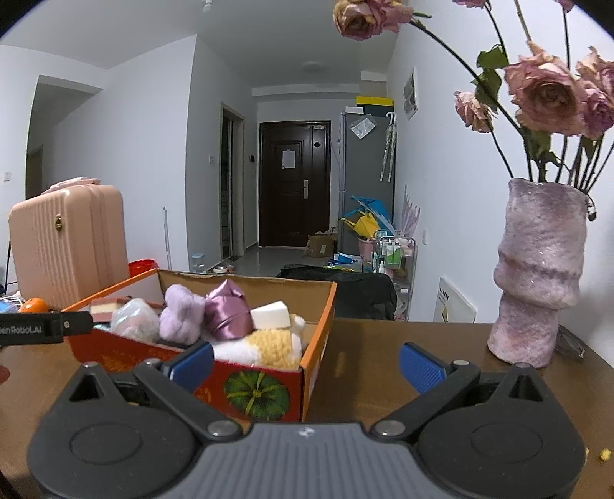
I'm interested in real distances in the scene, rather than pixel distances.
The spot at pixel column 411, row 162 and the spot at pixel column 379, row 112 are 3.3 ft apart.
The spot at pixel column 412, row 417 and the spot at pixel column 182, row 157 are 9.4 ft apart.
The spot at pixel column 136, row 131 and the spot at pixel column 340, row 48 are 8.0 ft apart.
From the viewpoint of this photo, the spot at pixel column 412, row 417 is 0.2 ft away.
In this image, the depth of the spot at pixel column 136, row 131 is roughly 7.6 ft.
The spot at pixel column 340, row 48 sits 8.2 ft from the camera.
